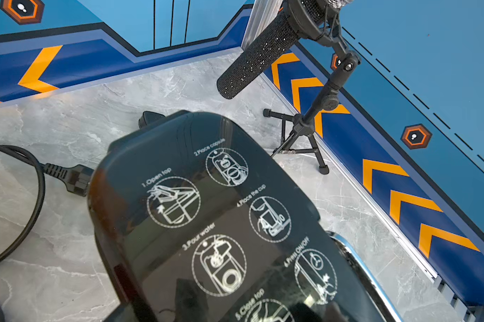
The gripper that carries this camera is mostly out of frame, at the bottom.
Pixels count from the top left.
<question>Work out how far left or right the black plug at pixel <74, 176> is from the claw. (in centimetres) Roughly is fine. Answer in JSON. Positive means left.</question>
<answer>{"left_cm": 20}</answer>
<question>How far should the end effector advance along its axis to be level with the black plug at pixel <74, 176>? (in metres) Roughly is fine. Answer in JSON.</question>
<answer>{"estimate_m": 0.21}</answer>
